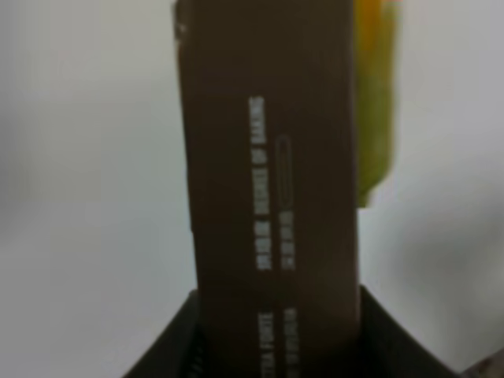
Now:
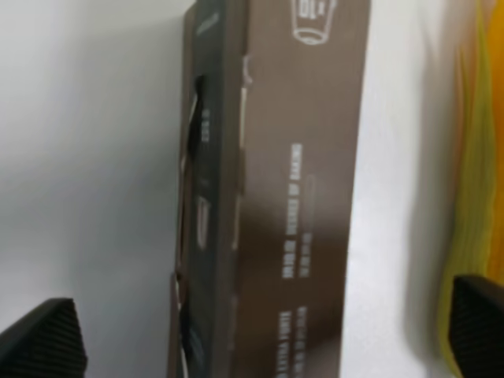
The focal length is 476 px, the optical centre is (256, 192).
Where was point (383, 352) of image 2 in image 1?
hidden
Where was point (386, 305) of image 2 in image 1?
hidden
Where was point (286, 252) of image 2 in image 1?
moved
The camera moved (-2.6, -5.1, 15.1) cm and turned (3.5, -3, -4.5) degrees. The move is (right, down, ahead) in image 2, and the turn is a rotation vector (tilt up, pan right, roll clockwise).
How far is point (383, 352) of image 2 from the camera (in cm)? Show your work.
Same point in image 1: hidden, so can't triangulate
Estimated depth ≈ 21.8 cm
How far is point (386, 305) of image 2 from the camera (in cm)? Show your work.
Same point in image 1: hidden, so can't triangulate
Estimated depth ≈ 21.6 cm
